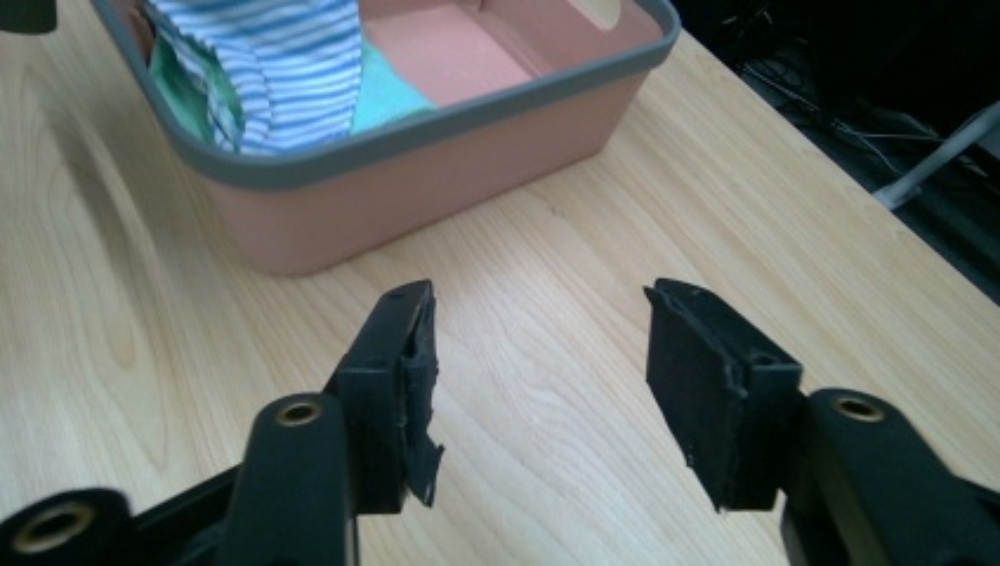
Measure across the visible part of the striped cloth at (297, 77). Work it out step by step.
True span ≈ 8.9 cm
Edges: (189, 77), (359, 77)
Span in the image = 359 - 189 = 170 px
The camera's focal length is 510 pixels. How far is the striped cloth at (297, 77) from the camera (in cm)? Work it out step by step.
Distance = focal length * true span / span in the image = 510 * 8.9 / 170 = 26.7 cm
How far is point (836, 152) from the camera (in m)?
1.58
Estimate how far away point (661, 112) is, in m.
0.39
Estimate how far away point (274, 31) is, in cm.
28.6
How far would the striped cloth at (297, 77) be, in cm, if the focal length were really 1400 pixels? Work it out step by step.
Distance = focal length * true span / span in the image = 1400 * 8.9 / 170 = 73.3 cm
